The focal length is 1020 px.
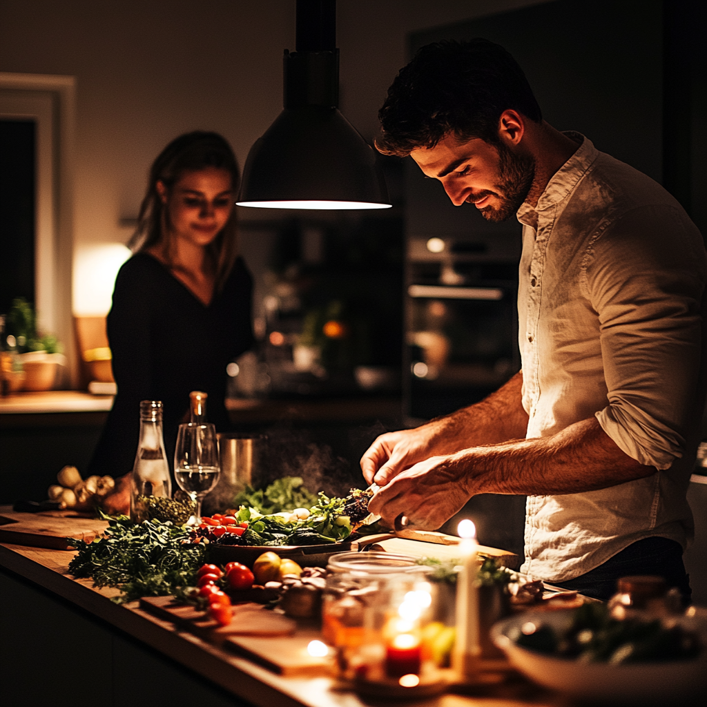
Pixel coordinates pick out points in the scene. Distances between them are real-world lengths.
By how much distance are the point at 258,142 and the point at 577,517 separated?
94 cm

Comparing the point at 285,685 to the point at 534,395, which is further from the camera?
the point at 534,395

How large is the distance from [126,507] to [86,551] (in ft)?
1.67

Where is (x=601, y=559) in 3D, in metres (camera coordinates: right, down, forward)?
(0.45, 0.37, 1.84)

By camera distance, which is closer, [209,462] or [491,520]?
[209,462]

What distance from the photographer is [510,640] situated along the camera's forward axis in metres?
1.18

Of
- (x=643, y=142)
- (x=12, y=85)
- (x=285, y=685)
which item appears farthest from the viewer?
(x=12, y=85)

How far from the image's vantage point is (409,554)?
1.81 meters

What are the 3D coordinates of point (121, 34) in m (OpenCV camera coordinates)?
(-1.04, -1.42, 4.56)

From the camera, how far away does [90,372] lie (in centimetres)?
452

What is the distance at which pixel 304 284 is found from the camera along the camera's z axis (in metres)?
5.72

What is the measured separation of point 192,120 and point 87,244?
2.49 ft

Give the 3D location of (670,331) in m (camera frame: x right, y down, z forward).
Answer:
(0.51, -0.04, 1.66)

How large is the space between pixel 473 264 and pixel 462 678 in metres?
2.83

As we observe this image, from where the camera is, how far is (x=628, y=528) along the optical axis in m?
1.83

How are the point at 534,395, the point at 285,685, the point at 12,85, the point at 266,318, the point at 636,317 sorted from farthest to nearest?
1. the point at 266,318
2. the point at 12,85
3. the point at 534,395
4. the point at 636,317
5. the point at 285,685

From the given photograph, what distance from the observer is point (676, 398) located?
64.9 inches

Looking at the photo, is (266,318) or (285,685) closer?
(285,685)

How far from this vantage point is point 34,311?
459 centimetres

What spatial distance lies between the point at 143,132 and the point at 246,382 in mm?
1232

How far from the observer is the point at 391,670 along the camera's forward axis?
3.85ft

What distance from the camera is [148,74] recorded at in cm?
463

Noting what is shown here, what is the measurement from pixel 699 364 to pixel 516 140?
54 cm
